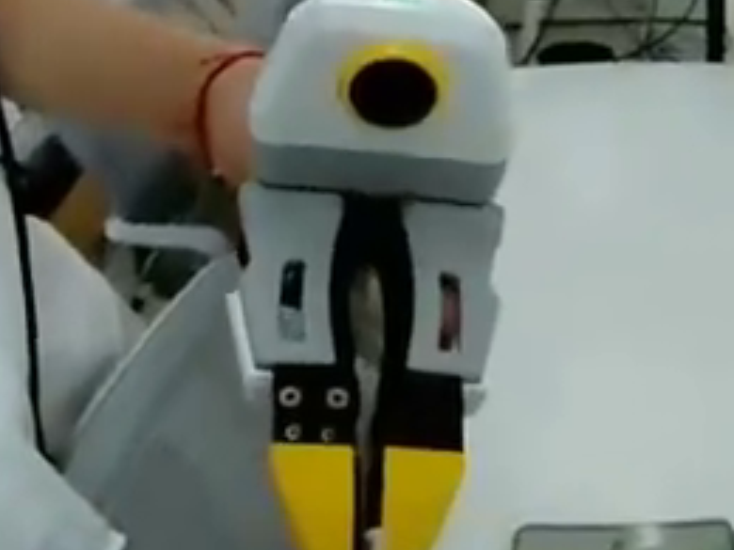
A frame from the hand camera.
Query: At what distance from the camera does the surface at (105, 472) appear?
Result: 24.5 cm
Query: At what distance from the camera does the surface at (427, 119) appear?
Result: 15.0 cm
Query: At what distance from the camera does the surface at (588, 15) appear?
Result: 258.2 cm
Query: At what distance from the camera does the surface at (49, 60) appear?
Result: 27.0 cm
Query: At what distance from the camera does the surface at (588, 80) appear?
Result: 67.4 cm
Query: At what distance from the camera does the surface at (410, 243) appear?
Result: 17.2 cm
